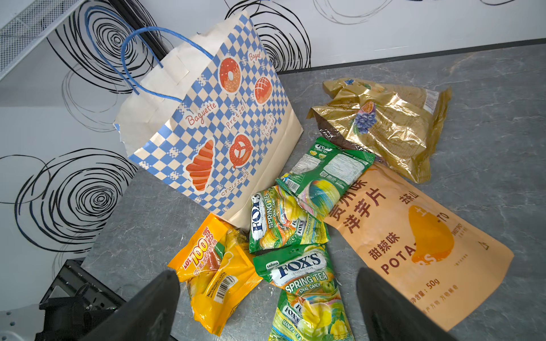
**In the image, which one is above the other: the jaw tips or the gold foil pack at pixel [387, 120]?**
the gold foil pack at pixel [387, 120]

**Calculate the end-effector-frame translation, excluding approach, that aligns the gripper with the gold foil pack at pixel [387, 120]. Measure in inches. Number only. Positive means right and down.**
[9.2, -0.1]

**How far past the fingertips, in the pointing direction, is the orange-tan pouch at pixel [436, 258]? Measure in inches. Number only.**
4.6

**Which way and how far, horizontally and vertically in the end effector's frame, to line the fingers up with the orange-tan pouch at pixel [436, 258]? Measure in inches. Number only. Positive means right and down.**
[9.2, 5.2]

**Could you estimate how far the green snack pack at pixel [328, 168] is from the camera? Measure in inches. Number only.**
14.9

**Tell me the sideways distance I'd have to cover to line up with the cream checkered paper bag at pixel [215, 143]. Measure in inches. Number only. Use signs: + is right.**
-2.9

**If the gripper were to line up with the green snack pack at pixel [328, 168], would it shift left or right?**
right

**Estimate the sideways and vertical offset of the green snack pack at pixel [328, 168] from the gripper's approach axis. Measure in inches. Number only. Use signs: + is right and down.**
[5.0, 3.2]

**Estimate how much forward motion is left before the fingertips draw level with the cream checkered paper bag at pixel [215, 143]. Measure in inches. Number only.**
8.2

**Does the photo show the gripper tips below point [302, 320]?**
no

